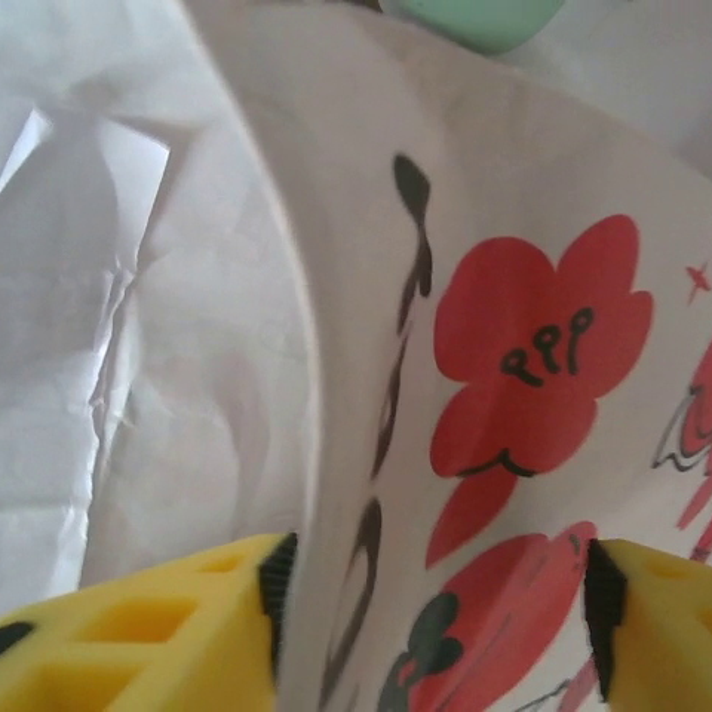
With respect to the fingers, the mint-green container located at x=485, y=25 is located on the right.
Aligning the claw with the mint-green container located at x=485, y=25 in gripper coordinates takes 0.02 m to the right and 0.09 m up.
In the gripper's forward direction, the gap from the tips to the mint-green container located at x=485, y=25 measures 0.29 m.
